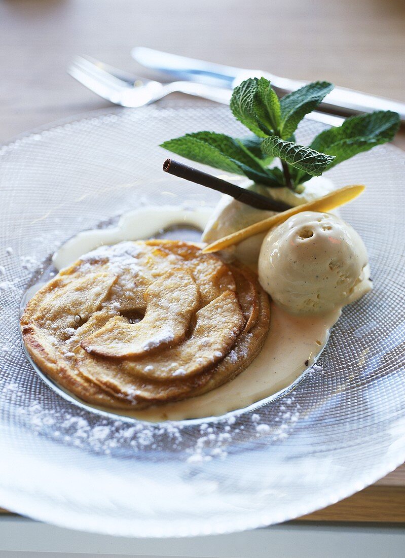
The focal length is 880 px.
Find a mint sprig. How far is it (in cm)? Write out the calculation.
Position in the image: (281, 136)
Edges: (161, 144), (398, 128)
Apparent size = √((398 - 161)² + (144 - 128)²) = 238 px
Physical size ≈ 11.4 cm
Depth = focal length · physical size / apparent size = 880 · 11.4 / 238 = 42.2 cm
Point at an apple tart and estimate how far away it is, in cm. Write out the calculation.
Position in the image: (146, 323)
Edges: (22, 335), (268, 312)
Apparent size = √((268 - 22)² + (335 - 312)²) = 247 px
Physical size ≈ 10.8 cm
Depth = focal length · physical size / apparent size = 880 · 10.8 / 247 = 38.5 cm
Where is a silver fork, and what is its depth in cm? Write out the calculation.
Position in the image: (152, 90)
Edges: (67, 70), (342, 118)
Apparent size = √((342 - 67)² + (118 - 70)²) = 279 px
Physical size ≈ 17.0 cm
Depth = focal length · physical size / apparent size = 880 · 17.0 / 279 = 53.6 cm
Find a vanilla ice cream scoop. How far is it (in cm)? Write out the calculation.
Position in the image: (314, 263)
Edges: (259, 261), (368, 267)
Apparent size = √((368 - 259)² + (267 - 261)²) = 109 px
Physical size ≈ 4.9 cm
Depth = focal length · physical size / apparent size = 880 · 4.9 / 109 = 39.6 cm
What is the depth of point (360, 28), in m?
0.61
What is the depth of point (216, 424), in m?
0.36
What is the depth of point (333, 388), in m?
0.37
